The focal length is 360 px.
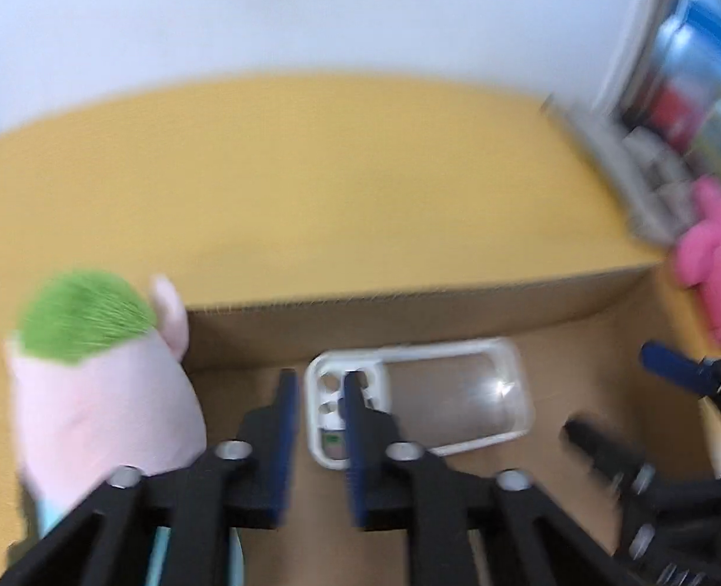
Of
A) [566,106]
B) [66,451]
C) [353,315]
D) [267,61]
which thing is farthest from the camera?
[566,106]

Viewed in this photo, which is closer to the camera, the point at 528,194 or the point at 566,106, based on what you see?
the point at 528,194

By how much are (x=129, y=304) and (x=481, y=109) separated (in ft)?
1.913

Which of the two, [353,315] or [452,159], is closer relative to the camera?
[353,315]

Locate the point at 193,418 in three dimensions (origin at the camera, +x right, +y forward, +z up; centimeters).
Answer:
(-7.2, 14.0, -5.6)

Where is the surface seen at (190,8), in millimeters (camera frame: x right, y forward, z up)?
(-237, 364, 422)

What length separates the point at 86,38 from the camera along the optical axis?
0.330 meters

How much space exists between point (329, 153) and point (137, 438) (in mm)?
354

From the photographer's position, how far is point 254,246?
0.981 feet

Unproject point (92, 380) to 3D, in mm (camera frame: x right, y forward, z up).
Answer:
(-94, 100, -33)

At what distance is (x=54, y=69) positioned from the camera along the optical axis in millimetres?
342

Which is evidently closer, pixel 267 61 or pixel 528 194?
pixel 528 194

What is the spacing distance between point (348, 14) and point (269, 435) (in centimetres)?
59.0

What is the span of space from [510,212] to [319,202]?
0.213 metres

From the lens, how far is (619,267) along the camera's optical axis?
0.229m

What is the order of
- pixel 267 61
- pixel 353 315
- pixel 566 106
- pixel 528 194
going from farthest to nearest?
pixel 566 106
pixel 267 61
pixel 528 194
pixel 353 315

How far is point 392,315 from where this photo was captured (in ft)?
0.689

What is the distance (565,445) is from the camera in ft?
0.760

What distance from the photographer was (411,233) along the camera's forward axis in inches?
13.10

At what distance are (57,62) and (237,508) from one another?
678 mm

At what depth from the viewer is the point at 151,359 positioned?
0.409ft

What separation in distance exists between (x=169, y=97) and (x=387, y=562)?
0.615 meters

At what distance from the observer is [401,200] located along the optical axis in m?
0.356
